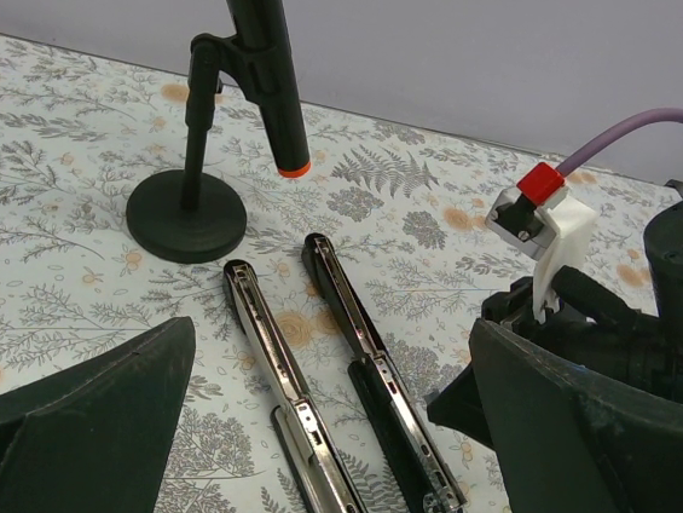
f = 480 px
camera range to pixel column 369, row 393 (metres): 0.402
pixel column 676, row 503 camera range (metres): 0.061
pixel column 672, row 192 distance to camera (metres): 0.856
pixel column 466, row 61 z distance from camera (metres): 0.675
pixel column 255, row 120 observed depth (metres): 0.611
